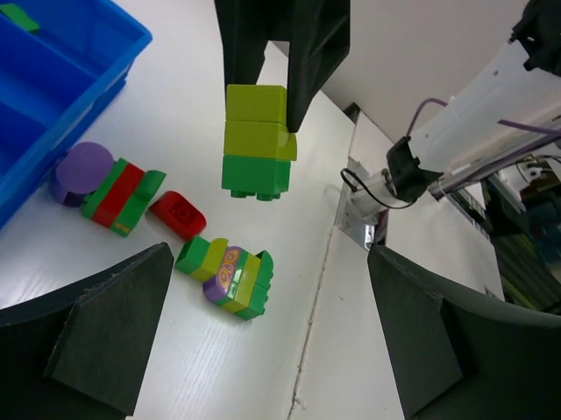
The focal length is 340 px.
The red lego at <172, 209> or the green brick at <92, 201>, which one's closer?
green brick

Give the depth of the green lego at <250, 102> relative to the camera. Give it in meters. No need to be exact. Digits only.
0.18

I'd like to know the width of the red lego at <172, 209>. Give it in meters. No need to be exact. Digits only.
0.04

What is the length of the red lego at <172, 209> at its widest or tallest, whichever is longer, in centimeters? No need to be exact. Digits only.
6

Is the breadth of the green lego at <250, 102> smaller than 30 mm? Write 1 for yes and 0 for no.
1

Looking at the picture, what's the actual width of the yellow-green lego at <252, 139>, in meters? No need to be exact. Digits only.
0.02

